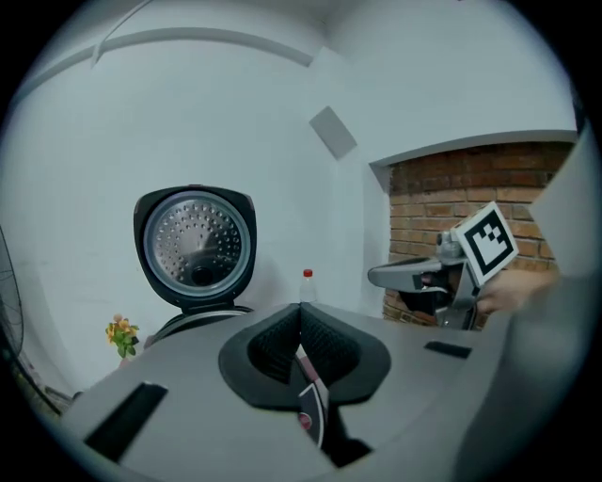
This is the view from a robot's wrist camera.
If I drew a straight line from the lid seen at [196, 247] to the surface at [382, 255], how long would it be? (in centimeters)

74.3 cm

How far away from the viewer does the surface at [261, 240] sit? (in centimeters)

51.8 cm

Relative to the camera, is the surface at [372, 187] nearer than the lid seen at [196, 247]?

no

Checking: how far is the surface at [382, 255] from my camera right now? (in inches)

25.3 in

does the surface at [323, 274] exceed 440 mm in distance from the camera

yes

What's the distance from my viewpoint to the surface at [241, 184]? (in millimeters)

464 mm

